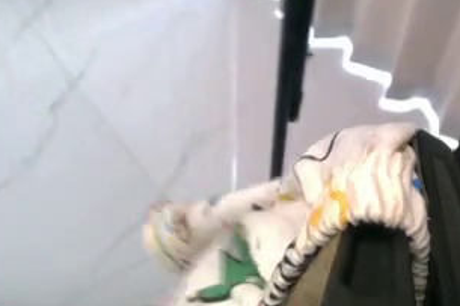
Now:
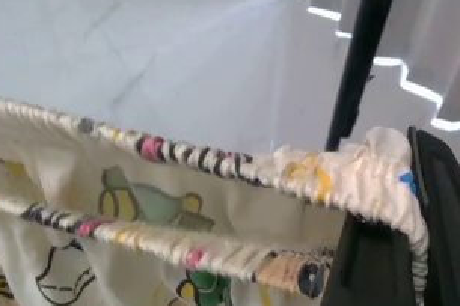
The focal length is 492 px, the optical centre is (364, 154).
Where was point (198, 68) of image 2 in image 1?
[141, 61]
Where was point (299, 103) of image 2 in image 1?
[251, 89]
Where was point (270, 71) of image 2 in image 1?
[219, 58]
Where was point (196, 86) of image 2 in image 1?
[140, 81]
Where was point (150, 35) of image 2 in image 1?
[86, 30]
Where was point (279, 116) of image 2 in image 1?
[231, 105]
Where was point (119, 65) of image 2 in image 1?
[55, 65]
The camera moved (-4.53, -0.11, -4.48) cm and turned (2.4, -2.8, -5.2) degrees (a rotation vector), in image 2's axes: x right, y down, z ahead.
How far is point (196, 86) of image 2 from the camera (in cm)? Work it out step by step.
In image 1: (140, 81)
Lens distortion: small
Without the rotation = (140, 81) rotated by (-2.4, 2.8, 5.2) degrees = (176, 85)
Disparity in x = 176 - 196 = -20 px
Pixels from centre = 176 - 364 = -188 px
Depth = (focal length × move right - pixels from centre × move ahead) / disparity = (492 × (-4.53) - (-188) × (-4.48)) / (-20) = (-2228.76 - 842.24) / (-20) = -3071 / (-20) = 153.6 cm
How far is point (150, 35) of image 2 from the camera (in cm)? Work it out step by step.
In image 1: (86, 30)
Lens distortion: small
Without the rotation = (86, 30) rotated by (-2.4, 2.8, 5.2) degrees = (130, 32)
Disparity in x = 130 - 150 = -20 px
Pixels from centre = 130 - 364 = -234 px
Depth = (focal length × move right - pixels from centre × move ahead) / disparity = (492 × (-4.53) - (-234) × (-4.48)) / (-20) = (-2228.76 - 1048.32) / (-20) = -3277.08 / (-20) = 163.9 cm
